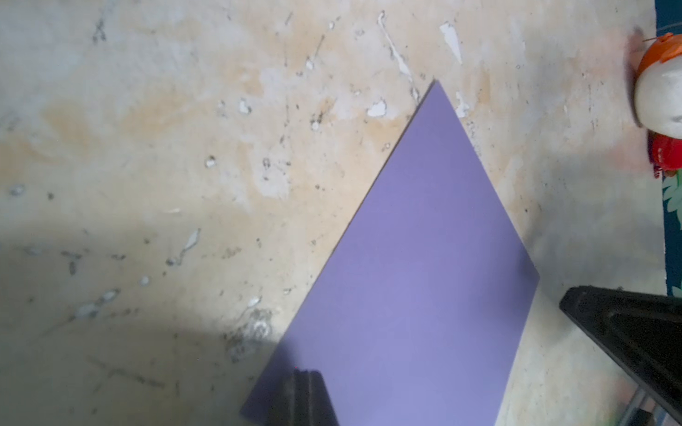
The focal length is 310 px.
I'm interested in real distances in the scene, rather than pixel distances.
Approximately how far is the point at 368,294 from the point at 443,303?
0.155 feet

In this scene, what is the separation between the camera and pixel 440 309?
0.146 metres

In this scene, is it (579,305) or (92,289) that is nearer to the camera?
(92,289)

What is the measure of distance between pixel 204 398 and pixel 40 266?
0.051 meters

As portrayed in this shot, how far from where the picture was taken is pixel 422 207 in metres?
0.140

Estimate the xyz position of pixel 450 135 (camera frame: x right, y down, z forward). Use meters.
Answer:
(0.051, -0.035, 0.155)

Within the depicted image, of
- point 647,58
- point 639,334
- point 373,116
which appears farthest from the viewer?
point 647,58

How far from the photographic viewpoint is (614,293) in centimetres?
15.7

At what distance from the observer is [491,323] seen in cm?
17.5

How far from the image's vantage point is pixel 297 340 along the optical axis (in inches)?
3.93

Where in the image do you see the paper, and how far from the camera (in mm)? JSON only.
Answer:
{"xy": [414, 268], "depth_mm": 136}

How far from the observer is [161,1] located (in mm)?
77

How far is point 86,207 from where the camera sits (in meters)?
0.067

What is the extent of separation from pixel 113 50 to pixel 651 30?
0.578 m

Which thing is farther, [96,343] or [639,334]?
[639,334]

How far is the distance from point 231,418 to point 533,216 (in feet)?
0.668

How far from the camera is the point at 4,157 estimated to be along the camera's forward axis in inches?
2.30

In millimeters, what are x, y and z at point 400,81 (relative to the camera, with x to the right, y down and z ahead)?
(24, -52, 135)
